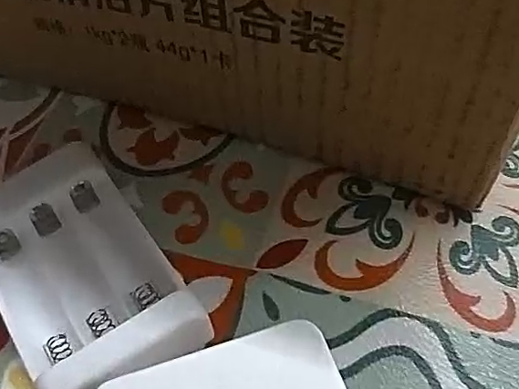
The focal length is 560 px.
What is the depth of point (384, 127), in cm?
14.2
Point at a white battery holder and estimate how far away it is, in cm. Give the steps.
Location: (89, 297)
Opposite edges: (5, 323), (149, 236)
Apparent size = √((149 - 5)² + (323 - 236)²) = 168 px
Physical size ≈ 4.7 cm
Depth = focal length × physical size / apparent size = 560 × 4.7 / 168 = 15.7 cm
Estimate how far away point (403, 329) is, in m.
0.14
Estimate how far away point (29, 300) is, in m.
0.15
